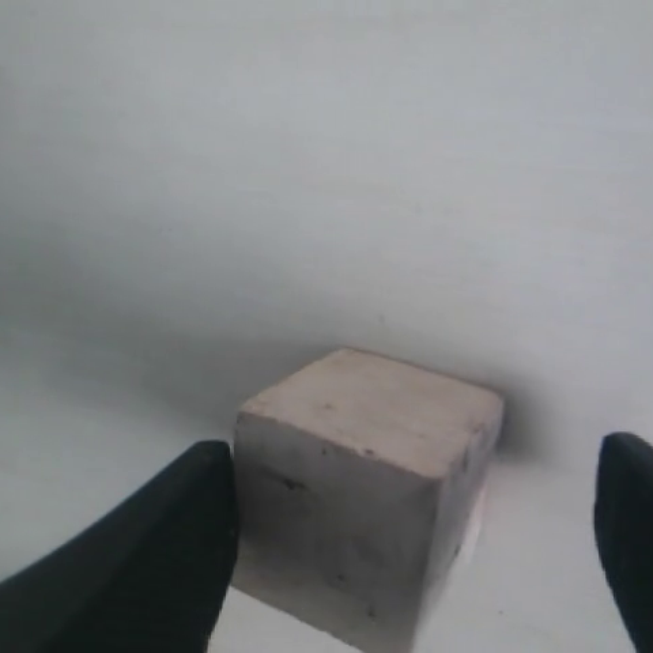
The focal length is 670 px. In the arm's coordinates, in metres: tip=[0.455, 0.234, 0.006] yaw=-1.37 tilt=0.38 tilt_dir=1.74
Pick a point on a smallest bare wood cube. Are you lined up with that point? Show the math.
Smallest bare wood cube: pixel (363, 455)
Spot straight below the gripper: (417, 489)
Error right in the image: about -0.005 m
Error up in the image: about 0.014 m
Image right, in the arm's axes = (cos(yaw), sin(yaw)) = (cos(-1.37), sin(-1.37)) = (0.199, -0.980)
Image up, in the arm's axes = (-sin(yaw), cos(yaw)) = (0.980, 0.199)
Move = error right * image right + error up * image up = -0.005 * (0.199, -0.980) + 0.014 * (0.980, 0.199) = (0.013, 0.008) m
Target = tip + move = (0.455, 0.234) + (0.013, 0.008) = (0.468, 0.242) m
Length of the move = sqrt(0.013^2 + 0.008^2) = 0.015 m
Lined up (within 0.02 m)? 0.015 < 0.02, so yes
